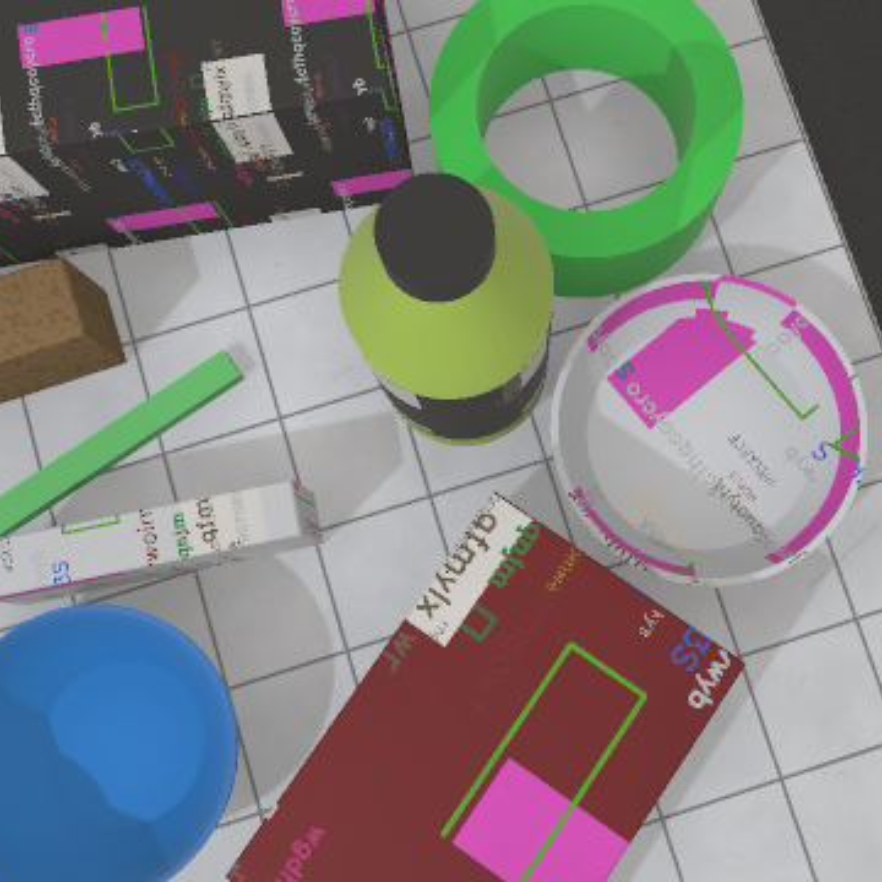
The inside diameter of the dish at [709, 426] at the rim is 4.2 inches.
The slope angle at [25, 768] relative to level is 48°.
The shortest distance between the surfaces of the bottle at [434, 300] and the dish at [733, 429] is 0.2 inches.
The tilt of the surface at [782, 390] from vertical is 90°.
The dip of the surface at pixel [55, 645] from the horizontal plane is 58°.
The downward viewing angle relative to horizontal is 80°.
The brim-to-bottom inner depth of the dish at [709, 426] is 0.8 inches.
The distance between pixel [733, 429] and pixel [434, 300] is 6.6 inches.
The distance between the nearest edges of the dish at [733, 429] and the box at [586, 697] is 0.3 inches.
